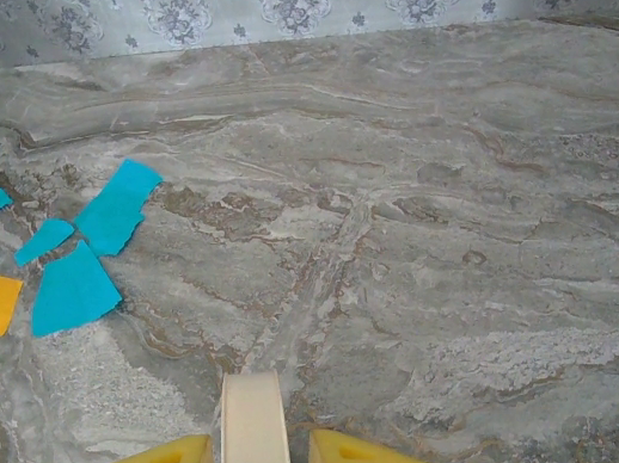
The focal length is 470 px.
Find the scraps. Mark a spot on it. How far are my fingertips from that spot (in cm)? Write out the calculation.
Where the fingertips would meet: pixel (260, 454), depth: about 9.3 cm
Scraps: pixel (75, 291), depth: about 34.3 cm
Ahead = object depth - fingertip depth = 34.3 - 9.3 = 25.0 cm
Right of the fingertips: about -13.3 cm
Down from the fingertips: about -2.6 cm
Straight-line distance = sqrt(ahead^2 + right^2 + down^2) = sqrt(25.0^2 + (-13.3)^2 + (-2.6)^2) = 28.4 cm
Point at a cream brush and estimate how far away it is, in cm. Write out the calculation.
Position in the image: (256, 427)
Edges: (222, 431), (286, 430)
Apparent size = sqrt((286 - 222)^2 + (431 - 430)^2) = 64 px
True size: about 2.2 cm
Distance from the camera = focal length * true size / apparent size = 470 * 2.2 / 64 = 16.2 cm
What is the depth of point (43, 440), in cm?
28.8
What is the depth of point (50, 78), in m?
0.499
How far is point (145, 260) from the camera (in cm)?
34.9
